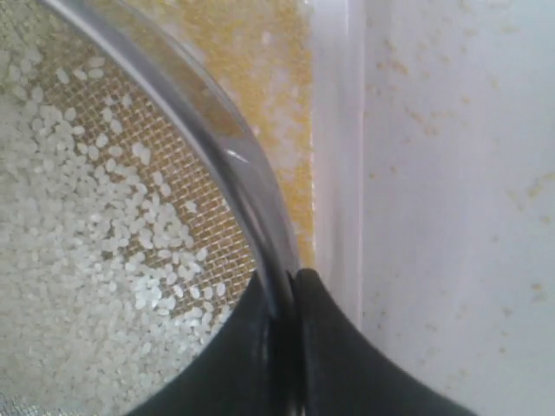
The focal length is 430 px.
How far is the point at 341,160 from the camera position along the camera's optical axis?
0.158 metres

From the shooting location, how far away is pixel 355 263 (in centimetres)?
17.1

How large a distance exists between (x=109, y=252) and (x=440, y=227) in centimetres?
12.3

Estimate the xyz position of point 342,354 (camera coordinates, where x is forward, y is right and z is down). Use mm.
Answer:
(75, 11, 29)

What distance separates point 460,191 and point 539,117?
34 millimetres

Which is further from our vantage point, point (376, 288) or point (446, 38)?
point (376, 288)

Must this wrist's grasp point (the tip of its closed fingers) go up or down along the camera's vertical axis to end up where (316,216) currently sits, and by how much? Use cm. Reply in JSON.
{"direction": "up", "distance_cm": 2.3}

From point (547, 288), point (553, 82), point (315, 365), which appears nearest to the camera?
point (315, 365)

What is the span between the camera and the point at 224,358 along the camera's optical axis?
0.076 meters

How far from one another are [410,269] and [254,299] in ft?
0.296

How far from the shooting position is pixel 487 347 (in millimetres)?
171

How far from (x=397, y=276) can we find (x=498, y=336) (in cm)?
4.5

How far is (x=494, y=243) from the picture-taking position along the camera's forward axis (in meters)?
0.158

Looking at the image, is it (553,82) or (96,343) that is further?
(96,343)

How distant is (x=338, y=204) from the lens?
0.537ft

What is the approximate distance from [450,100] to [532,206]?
48 mm

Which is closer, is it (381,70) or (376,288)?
(381,70)

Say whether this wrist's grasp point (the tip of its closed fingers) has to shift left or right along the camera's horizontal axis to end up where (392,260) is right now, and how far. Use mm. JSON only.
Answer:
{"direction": "right", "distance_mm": 44}

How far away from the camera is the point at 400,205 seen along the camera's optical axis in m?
0.160

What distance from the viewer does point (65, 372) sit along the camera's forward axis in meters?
0.165

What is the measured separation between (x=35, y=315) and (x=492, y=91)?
18.2 cm

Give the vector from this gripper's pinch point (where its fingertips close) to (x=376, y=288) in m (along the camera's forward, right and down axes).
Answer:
(0.053, 0.039, 0.006)

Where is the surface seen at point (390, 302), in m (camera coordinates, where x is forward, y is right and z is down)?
(0.174, 0.046, 0.046)

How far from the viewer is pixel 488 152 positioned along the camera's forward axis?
14.8 centimetres

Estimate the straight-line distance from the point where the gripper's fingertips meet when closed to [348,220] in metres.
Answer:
0.057

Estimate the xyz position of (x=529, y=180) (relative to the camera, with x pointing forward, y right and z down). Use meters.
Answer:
(0.148, 0.087, -0.003)

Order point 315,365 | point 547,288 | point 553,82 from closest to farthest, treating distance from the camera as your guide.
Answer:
point 315,365 < point 553,82 < point 547,288
